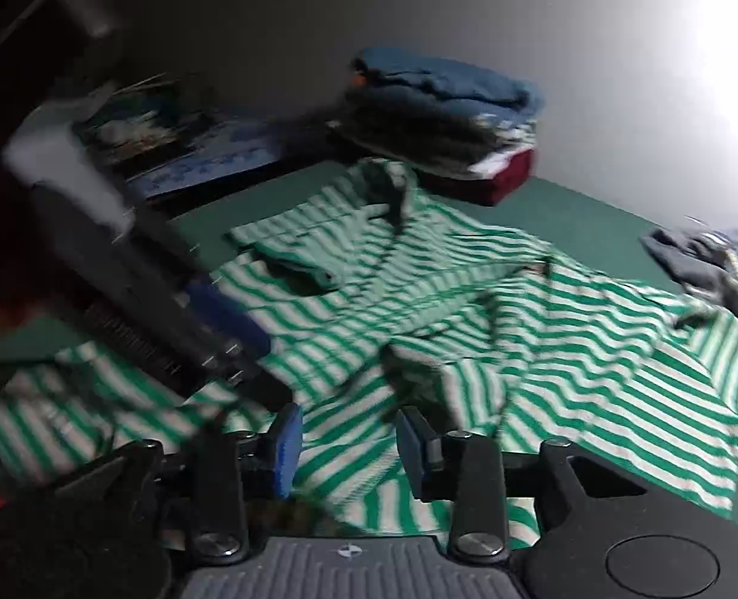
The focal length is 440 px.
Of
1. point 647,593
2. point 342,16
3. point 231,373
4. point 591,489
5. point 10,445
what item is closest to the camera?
point 647,593

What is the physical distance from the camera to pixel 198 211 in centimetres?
48.1

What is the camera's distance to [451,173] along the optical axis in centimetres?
56.0

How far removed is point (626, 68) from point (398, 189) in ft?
1.387

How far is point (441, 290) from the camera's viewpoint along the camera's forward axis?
361 millimetres

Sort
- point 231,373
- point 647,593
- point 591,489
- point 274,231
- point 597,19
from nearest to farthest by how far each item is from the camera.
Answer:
point 647,593 → point 591,489 → point 231,373 → point 274,231 → point 597,19

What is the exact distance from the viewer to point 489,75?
0.521m

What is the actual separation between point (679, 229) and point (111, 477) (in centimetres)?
69.7

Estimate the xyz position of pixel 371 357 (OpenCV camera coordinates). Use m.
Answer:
(0.002, 0.036, 0.278)

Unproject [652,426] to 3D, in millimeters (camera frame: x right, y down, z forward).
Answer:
(208, 91, 270)

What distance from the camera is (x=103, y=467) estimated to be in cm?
7.0

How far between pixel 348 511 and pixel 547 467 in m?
0.151

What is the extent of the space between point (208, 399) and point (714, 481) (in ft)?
1.157

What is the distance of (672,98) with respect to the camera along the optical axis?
50.3 cm

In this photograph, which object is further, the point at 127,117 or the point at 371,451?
the point at 127,117

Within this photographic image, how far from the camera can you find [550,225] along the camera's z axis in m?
0.528

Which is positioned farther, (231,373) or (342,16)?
(342,16)

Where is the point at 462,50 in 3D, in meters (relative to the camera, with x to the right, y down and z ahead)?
(0.163, -0.422, 0.668)

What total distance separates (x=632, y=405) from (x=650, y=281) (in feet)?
0.746

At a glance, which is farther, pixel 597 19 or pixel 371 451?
pixel 597 19

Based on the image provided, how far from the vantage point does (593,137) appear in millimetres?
614

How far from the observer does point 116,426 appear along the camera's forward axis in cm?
22.9

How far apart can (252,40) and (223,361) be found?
0.992 m
